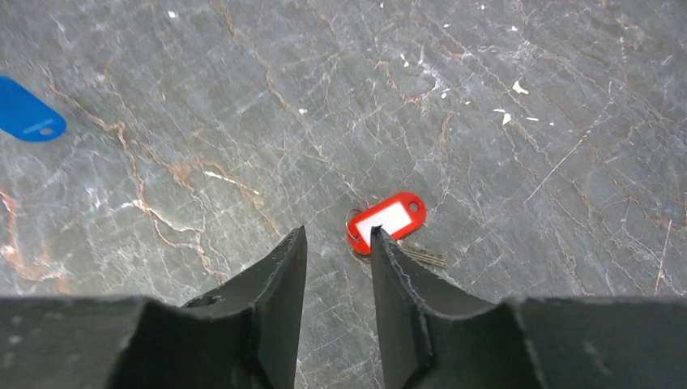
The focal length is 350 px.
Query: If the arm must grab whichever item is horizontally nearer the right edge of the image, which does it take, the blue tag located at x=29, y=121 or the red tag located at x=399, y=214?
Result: the red tag
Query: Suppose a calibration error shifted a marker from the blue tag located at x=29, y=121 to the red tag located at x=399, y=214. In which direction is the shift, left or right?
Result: right
